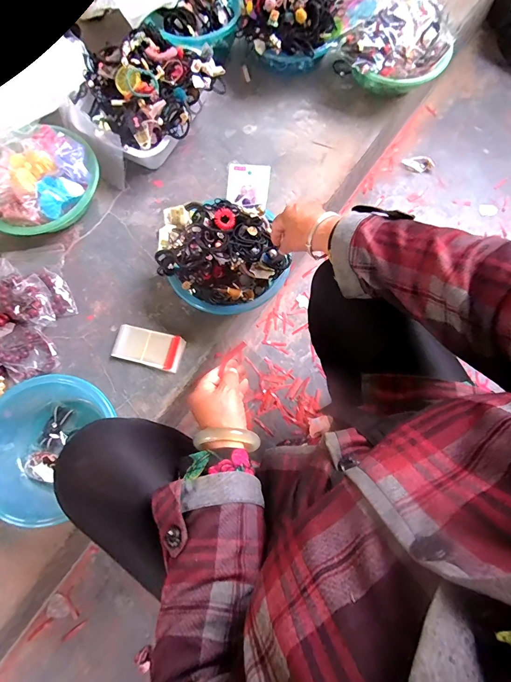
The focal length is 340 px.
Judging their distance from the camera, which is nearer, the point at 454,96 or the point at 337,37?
the point at 337,37

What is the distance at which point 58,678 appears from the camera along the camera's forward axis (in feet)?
2.229

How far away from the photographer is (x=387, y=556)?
0.194 m

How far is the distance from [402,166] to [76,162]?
857mm

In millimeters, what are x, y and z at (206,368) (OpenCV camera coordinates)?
(-98, 54, 675)

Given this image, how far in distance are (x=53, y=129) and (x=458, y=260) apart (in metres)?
0.749

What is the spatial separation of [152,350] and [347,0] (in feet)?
2.865

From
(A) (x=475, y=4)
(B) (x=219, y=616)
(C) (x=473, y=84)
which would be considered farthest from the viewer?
(C) (x=473, y=84)

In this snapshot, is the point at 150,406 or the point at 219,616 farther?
the point at 150,406

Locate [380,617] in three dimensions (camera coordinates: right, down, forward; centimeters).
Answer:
(6.4, 14.2, 17.5)

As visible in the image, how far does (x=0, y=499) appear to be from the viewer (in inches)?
20.86

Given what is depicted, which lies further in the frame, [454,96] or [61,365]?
[454,96]

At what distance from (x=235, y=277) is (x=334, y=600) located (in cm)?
49.4

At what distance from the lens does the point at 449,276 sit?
0.313 m

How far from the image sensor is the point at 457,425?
9.39 inches

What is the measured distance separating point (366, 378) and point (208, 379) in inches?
7.99

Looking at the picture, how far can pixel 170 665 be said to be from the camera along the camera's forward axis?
26.8 cm

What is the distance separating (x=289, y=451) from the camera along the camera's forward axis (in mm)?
396

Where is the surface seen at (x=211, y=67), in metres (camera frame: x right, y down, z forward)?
(-0.089, -0.553, 0.688)

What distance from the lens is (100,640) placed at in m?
0.709

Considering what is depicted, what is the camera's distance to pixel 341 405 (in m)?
0.508

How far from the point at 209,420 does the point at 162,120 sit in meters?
0.600

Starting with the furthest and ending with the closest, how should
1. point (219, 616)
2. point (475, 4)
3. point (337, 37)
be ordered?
point (475, 4) → point (337, 37) → point (219, 616)
